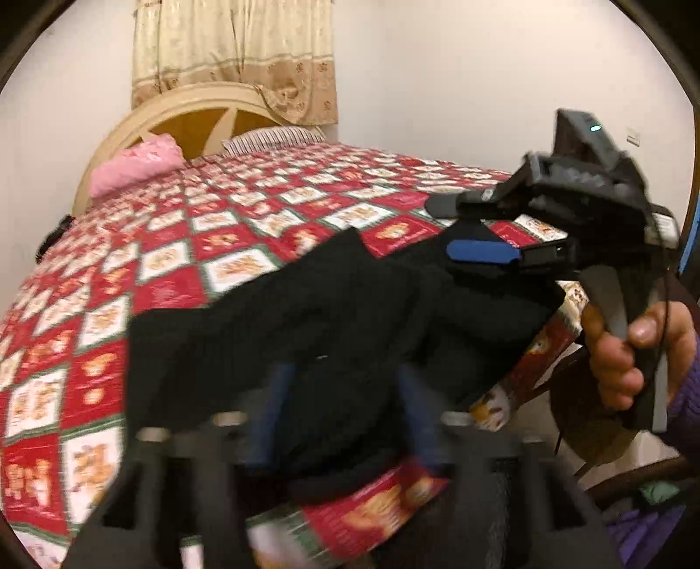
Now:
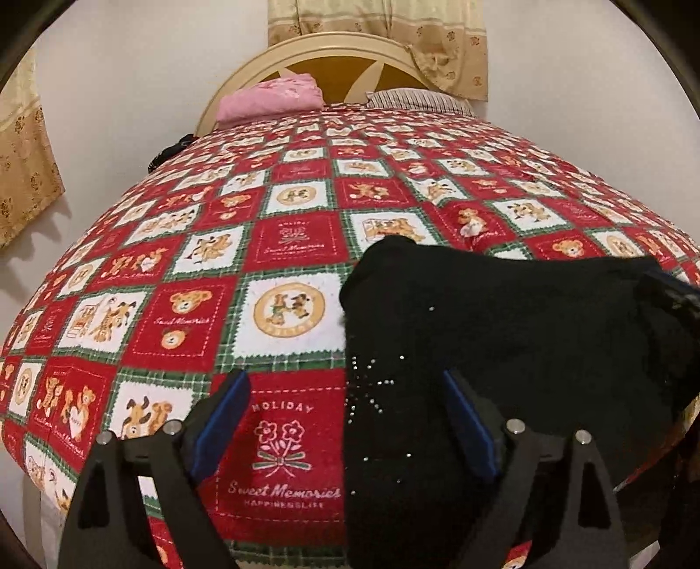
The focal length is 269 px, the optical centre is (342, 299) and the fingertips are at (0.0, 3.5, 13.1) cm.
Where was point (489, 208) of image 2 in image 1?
[321, 224]
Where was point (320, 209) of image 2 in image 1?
[182, 266]
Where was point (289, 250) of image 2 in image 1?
[162, 305]
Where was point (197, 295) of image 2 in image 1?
[103, 358]
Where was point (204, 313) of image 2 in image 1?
[113, 369]
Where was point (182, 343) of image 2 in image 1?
[103, 396]
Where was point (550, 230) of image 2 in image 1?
[375, 223]
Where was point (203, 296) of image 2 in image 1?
[108, 358]
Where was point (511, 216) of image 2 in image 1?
[339, 223]
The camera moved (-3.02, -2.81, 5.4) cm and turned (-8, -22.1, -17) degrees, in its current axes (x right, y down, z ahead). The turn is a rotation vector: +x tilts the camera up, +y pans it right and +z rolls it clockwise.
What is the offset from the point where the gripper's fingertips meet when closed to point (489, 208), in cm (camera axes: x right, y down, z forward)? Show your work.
Same point in image 1: (321, 224)
Lens distortion: too large to triangulate
Depth by eye ≈ 26.5 cm
Right of the camera ≈ 17.0 cm
Down from the camera ≈ -10.5 cm
From the fingertips = (right, down, depth) − fingertips = (17.0, -10.5, 26.5) − (0.0, 3.5, 13.1) = (17.0, -14.0, 13.4) cm
Between the fingers? no
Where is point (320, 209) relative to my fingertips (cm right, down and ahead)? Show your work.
Same point in image 1: (182, 266)
Lens distortion: too large to triangulate
Depth by eye ≈ 28.8 cm
Right of the camera ≈ -2.4 cm
Down from the camera ≈ -10.0 cm
From the fingertips = (right, down, depth) − fingertips = (-2.4, -10.0, 28.8) − (0.0, 3.5, 13.1) = (-2.4, -13.5, 15.7) cm
Between the fingers? no
